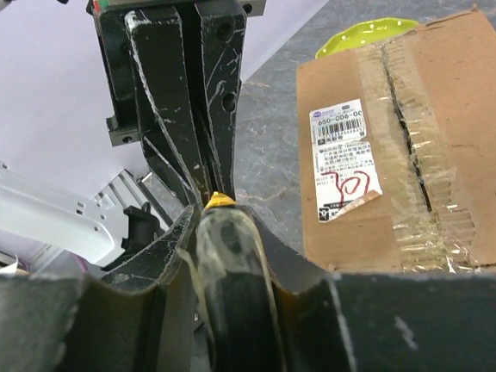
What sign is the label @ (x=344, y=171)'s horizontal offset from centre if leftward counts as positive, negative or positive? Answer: Negative
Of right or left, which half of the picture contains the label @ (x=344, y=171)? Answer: Right
